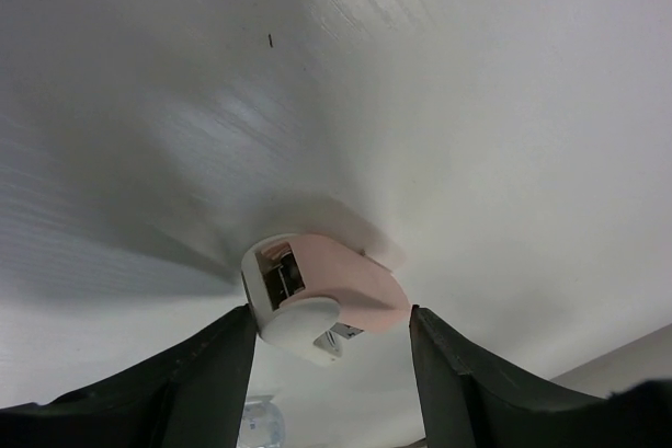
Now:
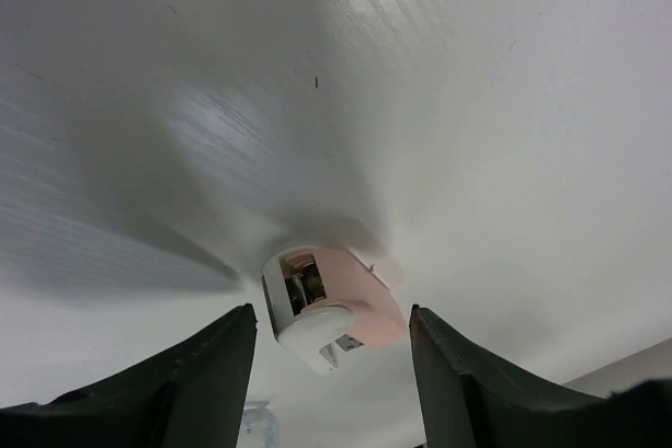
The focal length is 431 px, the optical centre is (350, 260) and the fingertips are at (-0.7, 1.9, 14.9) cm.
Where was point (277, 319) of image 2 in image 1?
[258, 315]
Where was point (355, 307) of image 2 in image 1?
[342, 295]
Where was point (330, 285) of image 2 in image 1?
[308, 275]
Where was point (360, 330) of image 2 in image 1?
[352, 318]
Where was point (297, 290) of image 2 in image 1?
[281, 282]
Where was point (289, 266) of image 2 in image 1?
[267, 258]
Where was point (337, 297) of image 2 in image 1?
[318, 287]
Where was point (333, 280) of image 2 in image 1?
[314, 270]
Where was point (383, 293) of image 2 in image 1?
[379, 275]
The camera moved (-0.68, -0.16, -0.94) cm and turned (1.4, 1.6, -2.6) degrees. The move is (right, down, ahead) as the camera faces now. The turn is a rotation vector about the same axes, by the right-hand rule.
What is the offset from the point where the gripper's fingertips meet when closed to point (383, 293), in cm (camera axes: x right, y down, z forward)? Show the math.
In image 1: (379, 275)
Lens distortion: small
With the camera's turn undone = (379, 275) rotated by (-1.4, -1.6, 2.6) degrees = (366, 287)
Shift in x = 366 - 383 = -17 px
Pixels from centre = 366 - 350 = 16 px
Depth = (focal length * move right - pixels from centre * move ahead) / shift = (431 * (-0.68) - 16 * (-0.94)) / (-17) = (-293.08 - (-15.04)) / (-17) = -278.04 / (-17) = 16.4 cm
Right of the camera = (x - centre x) * depth / focal length = (383 - 350) * 16.4 / 431 = 1.3 cm
Down from the camera = (y - centre y) * depth / focal length = (293 - 260) * 16.4 / 431 = 1.3 cm
From the fingertips = (right, down, depth) - fingertips = (1.3, 1.3, 16.4) - (-0.7, 1.9, 14.9) = (2.0, -0.6, 1.5) cm
Is that point where the fingertips would close? maybe
